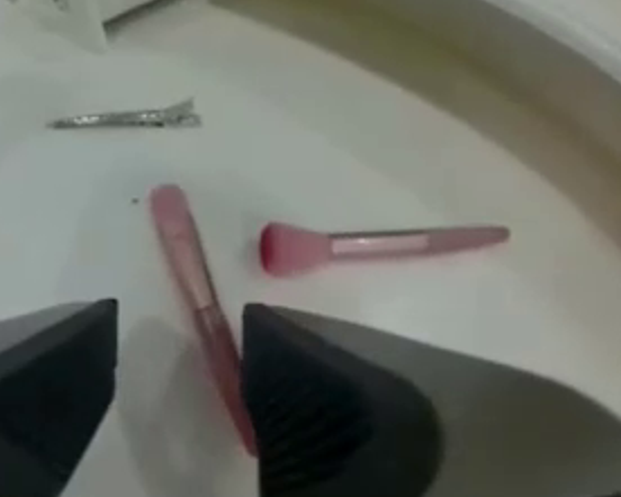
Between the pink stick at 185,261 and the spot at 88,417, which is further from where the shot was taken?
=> pink stick at 185,261
